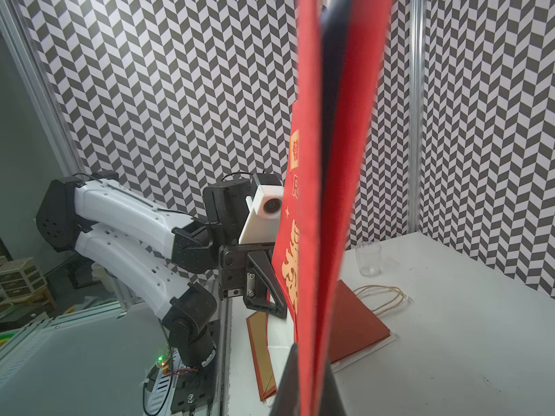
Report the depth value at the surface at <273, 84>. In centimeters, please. Around 67.8 cm.
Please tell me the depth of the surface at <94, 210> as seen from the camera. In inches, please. It's about 15.5 in away.
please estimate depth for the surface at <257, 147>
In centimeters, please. 71.1 cm, roughly.
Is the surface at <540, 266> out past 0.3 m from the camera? yes
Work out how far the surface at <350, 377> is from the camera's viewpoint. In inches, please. The camera is 15.3 in from the surface at <350, 377>.
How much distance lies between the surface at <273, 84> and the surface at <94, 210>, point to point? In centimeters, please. I'd say 52.3 cm.
